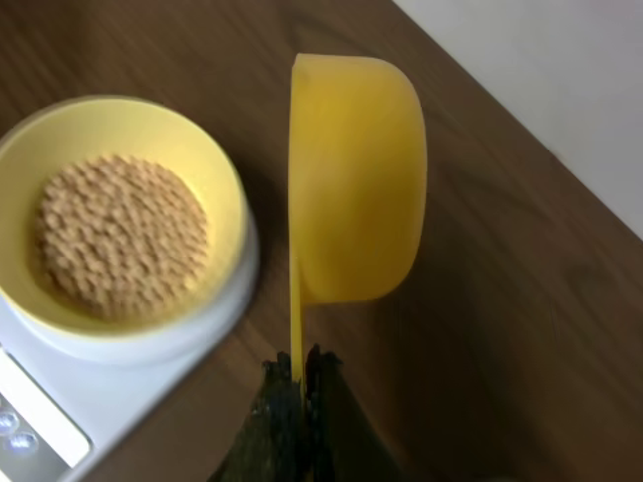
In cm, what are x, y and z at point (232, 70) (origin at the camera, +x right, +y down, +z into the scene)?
(-7.1, -13.4, 33.7)

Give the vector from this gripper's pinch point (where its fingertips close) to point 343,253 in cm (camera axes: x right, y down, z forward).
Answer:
(1.2, -3.2, 0.3)

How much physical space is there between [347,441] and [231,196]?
0.169m

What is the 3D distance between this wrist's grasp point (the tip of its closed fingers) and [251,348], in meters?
0.194

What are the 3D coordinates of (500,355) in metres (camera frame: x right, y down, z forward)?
(0.137, 0.089, 0.347)

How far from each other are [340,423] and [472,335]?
0.302 metres

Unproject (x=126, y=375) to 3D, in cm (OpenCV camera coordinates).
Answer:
(-10.7, 7.4, 23.0)

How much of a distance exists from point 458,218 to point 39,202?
303 mm

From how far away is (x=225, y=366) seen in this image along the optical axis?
0.273 metres

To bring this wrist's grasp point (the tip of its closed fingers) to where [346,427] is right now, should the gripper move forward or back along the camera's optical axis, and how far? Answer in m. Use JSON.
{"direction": "back", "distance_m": 0.029}

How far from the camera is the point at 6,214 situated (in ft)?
0.625

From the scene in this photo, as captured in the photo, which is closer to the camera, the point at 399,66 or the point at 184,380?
the point at 184,380

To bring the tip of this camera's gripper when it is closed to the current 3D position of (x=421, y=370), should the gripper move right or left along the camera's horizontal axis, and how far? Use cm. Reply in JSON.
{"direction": "right", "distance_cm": 7.9}

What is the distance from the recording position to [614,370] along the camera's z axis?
0.382 metres

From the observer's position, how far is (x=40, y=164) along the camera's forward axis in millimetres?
206

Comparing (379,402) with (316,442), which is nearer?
(316,442)

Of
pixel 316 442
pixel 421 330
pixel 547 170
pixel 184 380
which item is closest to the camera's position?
pixel 316 442

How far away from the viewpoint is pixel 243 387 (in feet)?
0.896

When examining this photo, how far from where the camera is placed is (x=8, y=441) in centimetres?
20.8

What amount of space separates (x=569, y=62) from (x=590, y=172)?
0.351 ft

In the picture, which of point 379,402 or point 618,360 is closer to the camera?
point 379,402

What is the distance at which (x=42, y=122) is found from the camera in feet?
0.644

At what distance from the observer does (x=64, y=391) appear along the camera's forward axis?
21.9cm

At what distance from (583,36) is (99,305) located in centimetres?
38.8

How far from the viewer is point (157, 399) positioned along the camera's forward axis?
0.235 metres

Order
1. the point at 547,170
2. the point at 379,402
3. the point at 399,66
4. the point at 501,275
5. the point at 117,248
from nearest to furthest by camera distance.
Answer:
1. the point at 117,248
2. the point at 379,402
3. the point at 501,275
4. the point at 399,66
5. the point at 547,170

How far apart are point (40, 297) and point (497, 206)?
1.147ft
